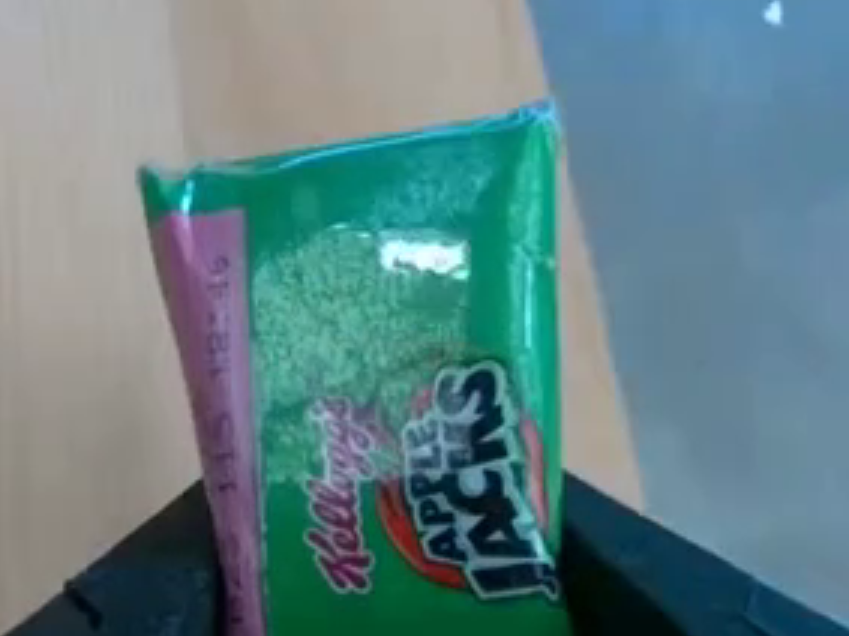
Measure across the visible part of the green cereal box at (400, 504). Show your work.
Real size ≈ 2.9 cm
Edge pixels: (218, 521), (559, 491)
Size in the image = √((559 - 218)² + (521 - 491)²) = 342 px
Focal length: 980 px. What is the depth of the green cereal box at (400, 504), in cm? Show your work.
Depth = focal length · real size / size in the image = 980 · 2.9 / 342 = 8.3 cm
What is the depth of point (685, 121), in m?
1.491
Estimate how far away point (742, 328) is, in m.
1.415
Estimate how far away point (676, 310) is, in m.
1.402
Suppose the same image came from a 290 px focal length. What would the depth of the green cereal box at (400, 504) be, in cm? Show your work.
Depth = focal length · real size / size in the image = 290 · 2.9 / 342 = 2.5 cm
